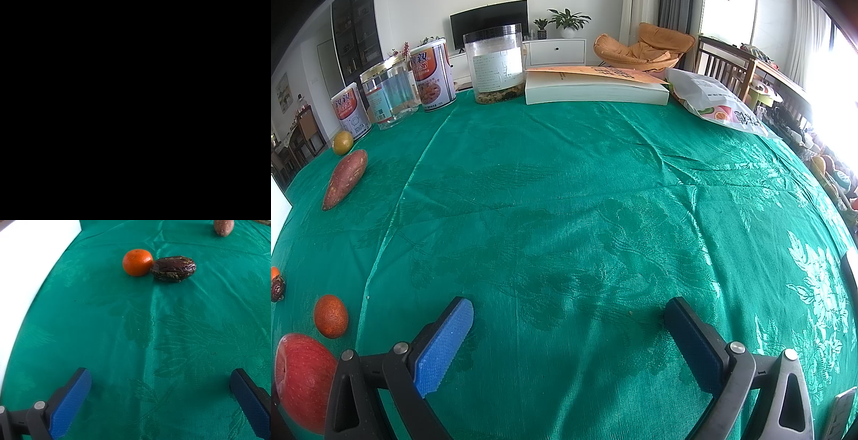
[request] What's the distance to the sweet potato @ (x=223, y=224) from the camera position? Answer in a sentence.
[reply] The distance from the camera to the sweet potato @ (x=223, y=224) is 188 mm.
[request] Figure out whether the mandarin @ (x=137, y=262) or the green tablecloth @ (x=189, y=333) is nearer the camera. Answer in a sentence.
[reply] Between the green tablecloth @ (x=189, y=333) and the mandarin @ (x=137, y=262), the lens is nearest to the green tablecloth.
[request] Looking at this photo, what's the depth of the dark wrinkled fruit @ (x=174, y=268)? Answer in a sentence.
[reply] The image puts the dark wrinkled fruit @ (x=174, y=268) at a depth of 133 mm.
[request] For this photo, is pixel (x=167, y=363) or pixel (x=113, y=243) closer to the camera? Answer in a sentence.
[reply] The nearer to the camera, of pixel (x=167, y=363) and pixel (x=113, y=243), is pixel (x=167, y=363).
